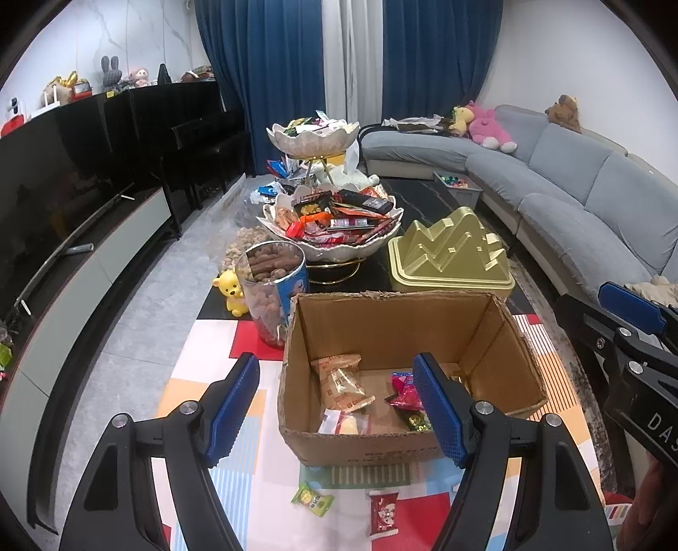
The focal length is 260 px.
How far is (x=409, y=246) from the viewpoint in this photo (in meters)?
0.363

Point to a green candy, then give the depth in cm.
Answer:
[311, 500], 21.9 cm

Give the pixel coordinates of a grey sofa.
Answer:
(593, 204)

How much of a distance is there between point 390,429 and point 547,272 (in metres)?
1.093

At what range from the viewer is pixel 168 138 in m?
1.103

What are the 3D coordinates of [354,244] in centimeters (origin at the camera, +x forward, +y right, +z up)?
(46.0, 3.4, 7.7)

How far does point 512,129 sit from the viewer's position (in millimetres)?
1571

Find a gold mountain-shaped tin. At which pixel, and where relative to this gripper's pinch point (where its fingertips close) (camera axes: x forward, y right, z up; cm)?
(449, 254), offset (21.0, 16.0, 8.1)

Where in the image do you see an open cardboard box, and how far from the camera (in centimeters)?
(381, 322), 29.0 centimeters

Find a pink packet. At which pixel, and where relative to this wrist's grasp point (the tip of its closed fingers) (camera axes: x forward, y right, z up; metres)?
[404, 390], offset (0.159, 0.083, -0.089)

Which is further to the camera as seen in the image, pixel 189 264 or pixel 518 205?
pixel 189 264

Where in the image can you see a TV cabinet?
(84, 271)

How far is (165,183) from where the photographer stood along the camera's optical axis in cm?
127.2

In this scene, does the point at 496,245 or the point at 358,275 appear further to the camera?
the point at 358,275

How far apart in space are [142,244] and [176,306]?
0.471 metres

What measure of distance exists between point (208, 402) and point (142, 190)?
182.1cm

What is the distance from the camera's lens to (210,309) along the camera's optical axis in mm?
464

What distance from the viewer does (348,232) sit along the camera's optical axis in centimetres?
45.5

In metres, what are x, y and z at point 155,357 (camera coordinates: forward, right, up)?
(0.832, -0.721, -0.279)

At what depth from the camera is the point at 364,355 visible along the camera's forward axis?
332 mm

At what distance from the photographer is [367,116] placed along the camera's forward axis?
82.04 inches

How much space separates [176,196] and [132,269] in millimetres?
696

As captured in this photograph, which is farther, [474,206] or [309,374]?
[474,206]
